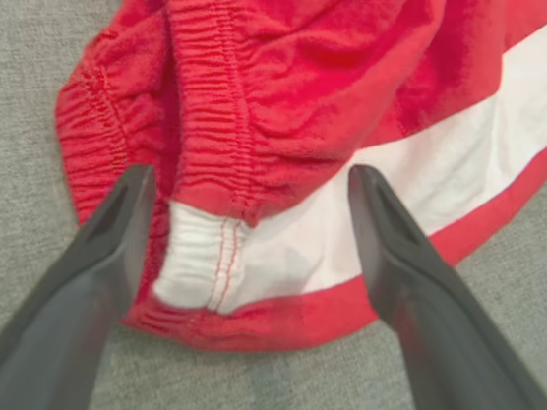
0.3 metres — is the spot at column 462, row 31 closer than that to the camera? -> Yes.
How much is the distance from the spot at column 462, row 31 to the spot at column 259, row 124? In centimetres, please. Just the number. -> 7.5
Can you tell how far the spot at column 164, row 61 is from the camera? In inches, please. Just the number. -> 4.8
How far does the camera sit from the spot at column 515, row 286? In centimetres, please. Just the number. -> 17.9
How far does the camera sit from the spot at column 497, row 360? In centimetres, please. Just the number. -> 7.1
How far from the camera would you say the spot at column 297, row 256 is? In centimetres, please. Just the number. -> 12.3
